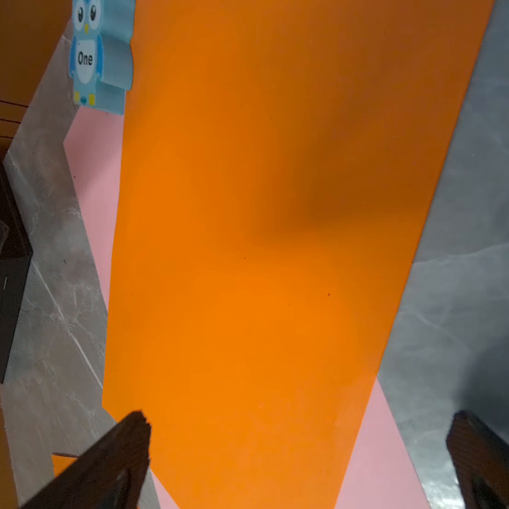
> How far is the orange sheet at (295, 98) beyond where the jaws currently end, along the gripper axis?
8.5 centimeters
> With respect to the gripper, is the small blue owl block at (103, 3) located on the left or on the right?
left
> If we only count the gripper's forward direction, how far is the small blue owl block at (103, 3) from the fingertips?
16.8 centimeters
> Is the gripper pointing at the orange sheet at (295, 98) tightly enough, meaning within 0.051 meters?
nope
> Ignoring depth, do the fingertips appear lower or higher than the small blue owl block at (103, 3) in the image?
lower
